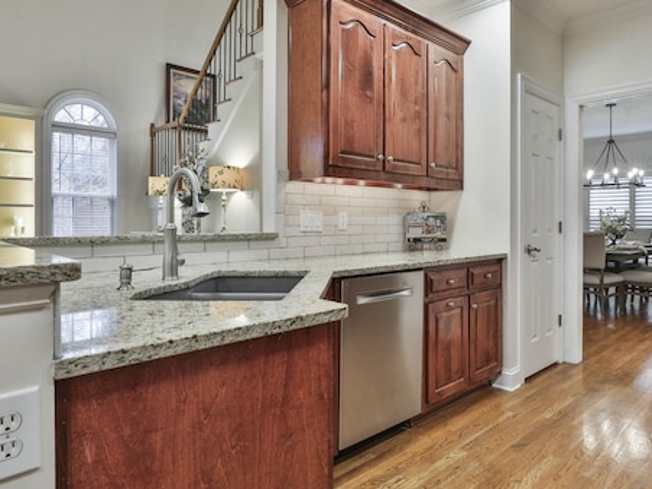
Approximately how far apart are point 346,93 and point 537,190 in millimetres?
1699

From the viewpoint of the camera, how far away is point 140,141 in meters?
5.33

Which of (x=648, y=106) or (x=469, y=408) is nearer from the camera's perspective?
(x=469, y=408)

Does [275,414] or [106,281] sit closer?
[275,414]

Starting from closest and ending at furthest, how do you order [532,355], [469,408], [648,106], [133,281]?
[133,281], [469,408], [532,355], [648,106]

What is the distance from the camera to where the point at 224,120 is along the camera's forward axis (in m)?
3.20

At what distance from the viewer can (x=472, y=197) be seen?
3240mm

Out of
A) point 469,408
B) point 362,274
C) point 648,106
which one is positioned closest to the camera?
point 362,274

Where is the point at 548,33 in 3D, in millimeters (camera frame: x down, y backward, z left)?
(-1637, -3368, -1734)

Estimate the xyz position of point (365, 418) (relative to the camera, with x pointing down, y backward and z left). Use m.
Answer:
(0.85, -2.23, -0.19)

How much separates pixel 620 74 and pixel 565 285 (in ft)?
5.42

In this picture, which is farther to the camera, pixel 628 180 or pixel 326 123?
pixel 628 180

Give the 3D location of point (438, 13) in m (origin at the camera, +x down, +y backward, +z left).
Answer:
(-1.76, -3.35, -0.86)

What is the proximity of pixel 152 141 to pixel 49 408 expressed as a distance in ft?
16.9

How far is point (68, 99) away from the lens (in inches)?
189

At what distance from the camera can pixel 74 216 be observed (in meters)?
5.04

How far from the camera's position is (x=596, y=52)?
3.36 meters

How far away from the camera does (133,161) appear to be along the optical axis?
5307mm

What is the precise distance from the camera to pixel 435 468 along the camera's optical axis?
2.11 m

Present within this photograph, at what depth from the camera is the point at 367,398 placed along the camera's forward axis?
2.23 m

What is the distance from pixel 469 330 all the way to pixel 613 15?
2.64m

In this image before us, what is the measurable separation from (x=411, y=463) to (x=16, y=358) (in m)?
1.90

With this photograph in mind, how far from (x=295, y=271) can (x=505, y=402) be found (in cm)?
172
